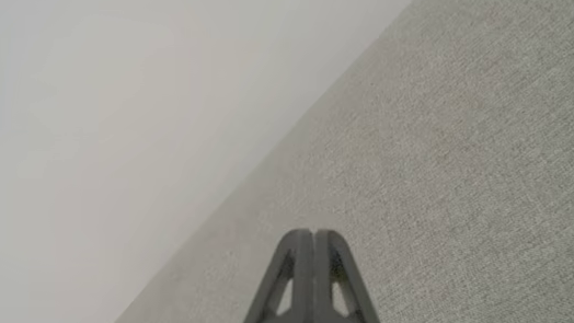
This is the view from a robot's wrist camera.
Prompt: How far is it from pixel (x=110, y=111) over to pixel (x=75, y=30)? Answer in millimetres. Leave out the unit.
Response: 94

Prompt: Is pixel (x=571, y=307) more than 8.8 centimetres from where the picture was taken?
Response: yes

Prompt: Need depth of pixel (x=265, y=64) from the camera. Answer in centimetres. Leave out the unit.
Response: 62.0

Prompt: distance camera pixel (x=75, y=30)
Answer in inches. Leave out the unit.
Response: 22.0

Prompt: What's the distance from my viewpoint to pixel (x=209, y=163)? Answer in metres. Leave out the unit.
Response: 0.656

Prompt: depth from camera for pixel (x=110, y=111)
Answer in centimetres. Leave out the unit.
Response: 60.3

